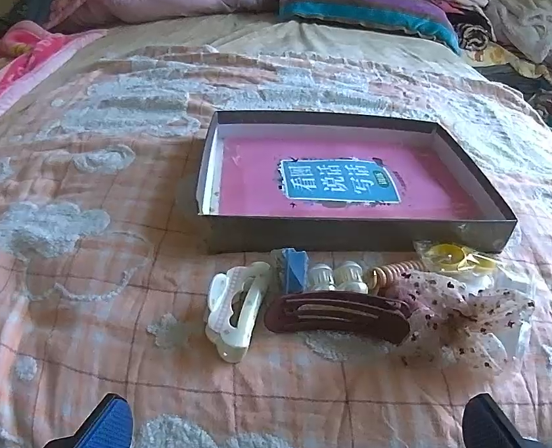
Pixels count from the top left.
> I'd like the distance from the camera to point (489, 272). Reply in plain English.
Looking through the camera, point (489, 272) is about 0.330 meters away.
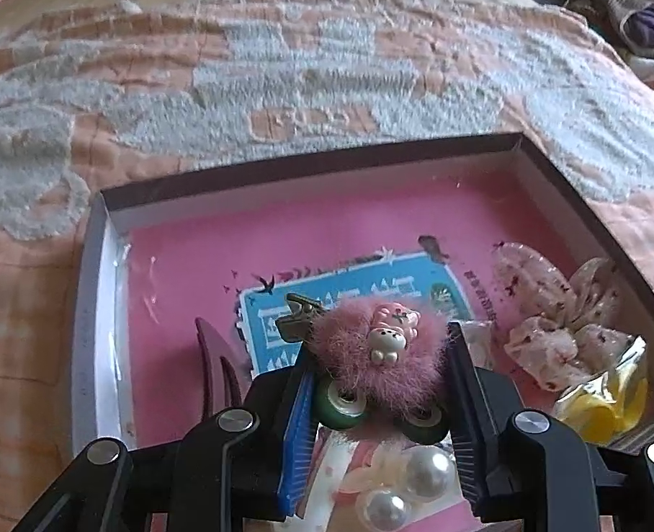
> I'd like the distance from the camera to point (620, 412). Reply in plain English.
Looking through the camera, point (620, 412) is about 0.174 meters away.
